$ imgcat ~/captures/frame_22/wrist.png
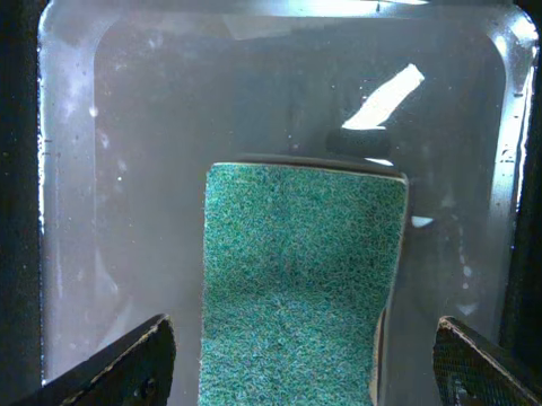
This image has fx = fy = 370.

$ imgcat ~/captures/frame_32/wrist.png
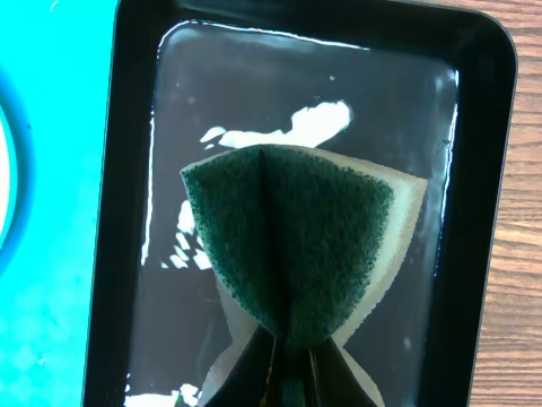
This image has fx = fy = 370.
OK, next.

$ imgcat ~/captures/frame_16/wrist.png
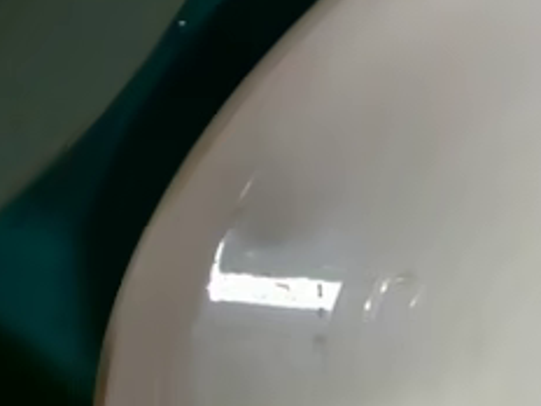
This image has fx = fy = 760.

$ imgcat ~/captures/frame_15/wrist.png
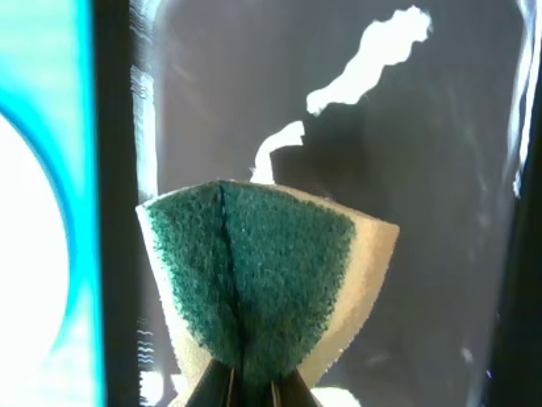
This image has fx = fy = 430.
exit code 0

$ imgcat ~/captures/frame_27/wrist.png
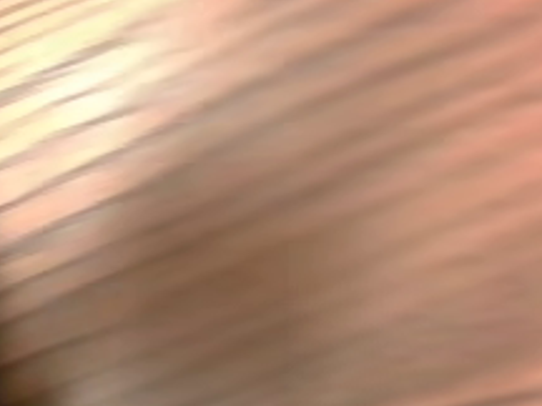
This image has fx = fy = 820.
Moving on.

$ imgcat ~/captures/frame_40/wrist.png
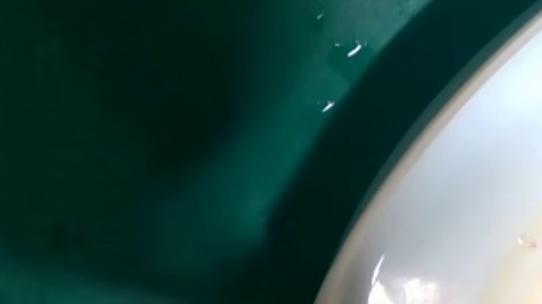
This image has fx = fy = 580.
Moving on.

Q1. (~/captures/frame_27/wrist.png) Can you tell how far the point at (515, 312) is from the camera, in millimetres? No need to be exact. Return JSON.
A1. {"result_mm": 223}

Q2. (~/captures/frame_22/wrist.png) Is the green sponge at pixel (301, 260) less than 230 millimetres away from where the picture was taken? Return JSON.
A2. {"result": true}

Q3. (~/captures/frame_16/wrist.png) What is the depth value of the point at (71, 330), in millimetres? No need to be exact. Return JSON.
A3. {"result_mm": 121}

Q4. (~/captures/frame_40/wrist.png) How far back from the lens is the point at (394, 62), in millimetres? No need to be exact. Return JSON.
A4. {"result_mm": 87}

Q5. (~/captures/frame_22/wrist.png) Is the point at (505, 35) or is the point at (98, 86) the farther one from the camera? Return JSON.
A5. {"result": "point at (98, 86)"}

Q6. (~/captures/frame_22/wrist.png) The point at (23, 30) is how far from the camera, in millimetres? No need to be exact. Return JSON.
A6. {"result_mm": 136}

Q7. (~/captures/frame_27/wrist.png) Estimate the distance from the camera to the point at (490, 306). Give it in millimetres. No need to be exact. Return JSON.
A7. {"result_mm": 222}

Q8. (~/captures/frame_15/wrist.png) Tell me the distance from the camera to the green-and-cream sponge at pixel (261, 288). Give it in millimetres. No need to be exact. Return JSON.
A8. {"result_mm": 87}

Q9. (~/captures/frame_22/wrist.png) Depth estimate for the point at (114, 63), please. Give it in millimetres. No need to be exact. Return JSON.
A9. {"result_mm": 137}

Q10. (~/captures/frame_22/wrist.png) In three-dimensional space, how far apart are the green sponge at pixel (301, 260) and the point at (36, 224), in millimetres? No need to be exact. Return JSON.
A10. {"result_mm": 110}

